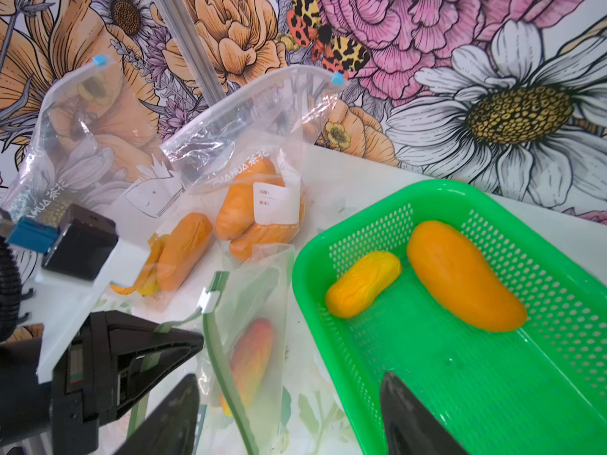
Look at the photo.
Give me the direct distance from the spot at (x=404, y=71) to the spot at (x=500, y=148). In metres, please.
About 0.168 metres
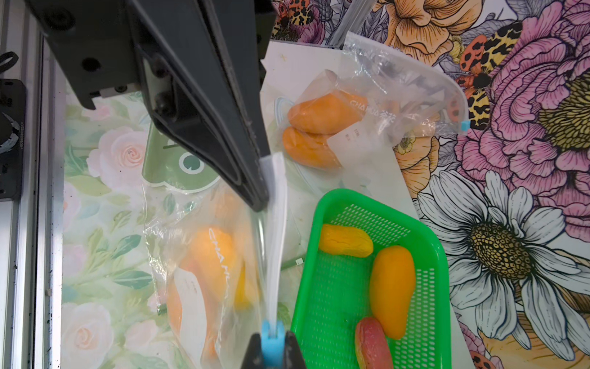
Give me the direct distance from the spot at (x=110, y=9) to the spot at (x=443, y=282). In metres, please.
About 0.516 metres
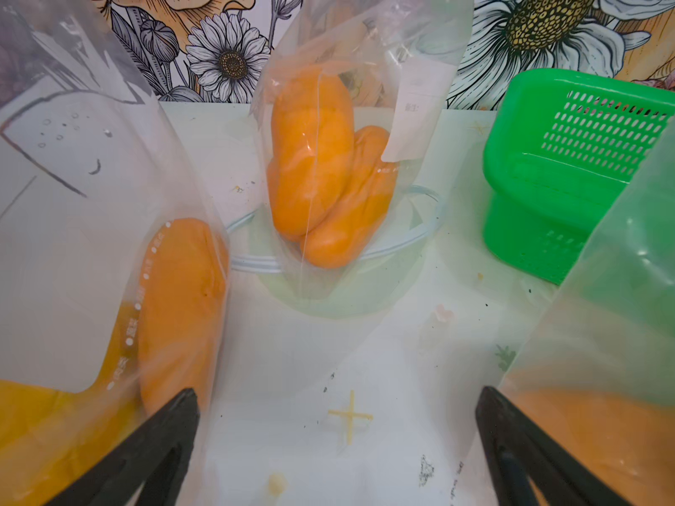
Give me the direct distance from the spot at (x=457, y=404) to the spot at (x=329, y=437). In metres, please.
About 0.101 metres
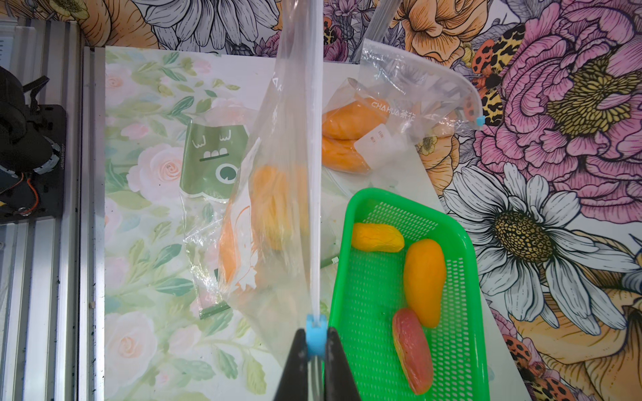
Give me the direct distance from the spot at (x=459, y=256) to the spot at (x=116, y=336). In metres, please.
About 0.570 metres
